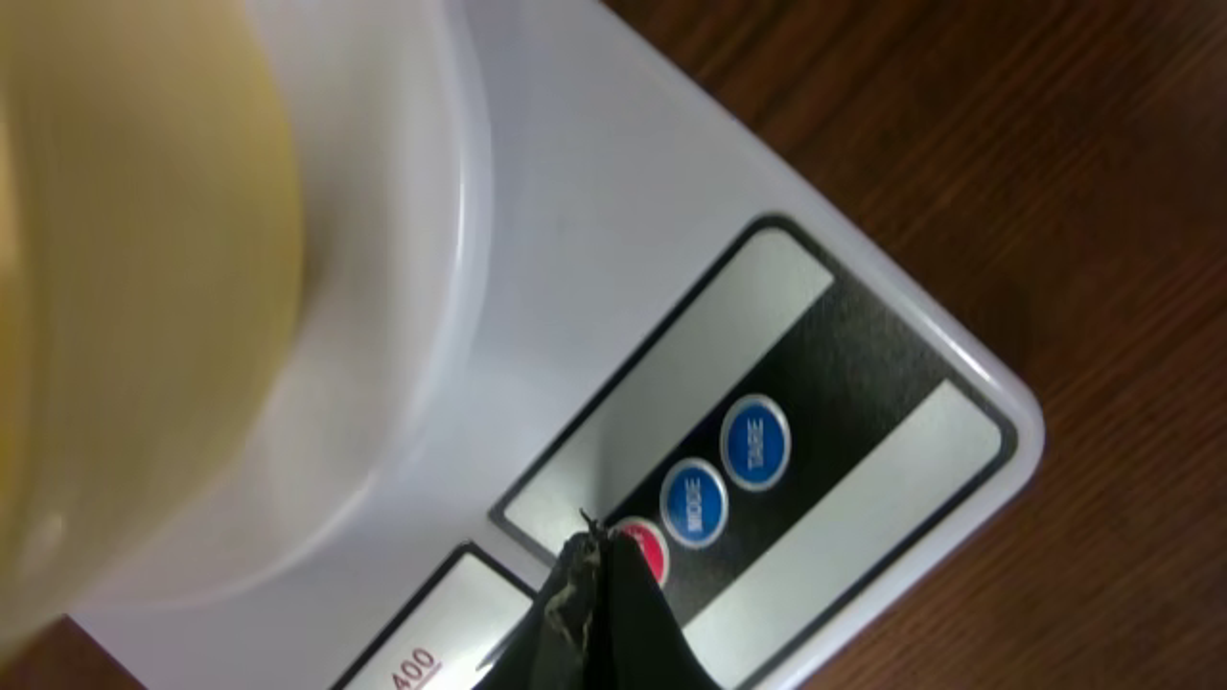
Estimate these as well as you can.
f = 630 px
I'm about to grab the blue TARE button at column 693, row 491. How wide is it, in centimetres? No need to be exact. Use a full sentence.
The blue TARE button at column 693, row 491 has a width of 1 cm.
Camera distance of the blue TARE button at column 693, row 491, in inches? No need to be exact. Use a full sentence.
Looking through the camera, the blue TARE button at column 693, row 491 is about 4 in away.
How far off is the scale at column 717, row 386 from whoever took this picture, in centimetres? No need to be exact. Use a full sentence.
From the lens, the scale at column 717, row 386 is about 10 cm away.
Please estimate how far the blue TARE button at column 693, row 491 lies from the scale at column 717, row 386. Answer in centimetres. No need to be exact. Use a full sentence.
The scale at column 717, row 386 lies at a distance from the blue TARE button at column 693, row 491 of about 2 cm.
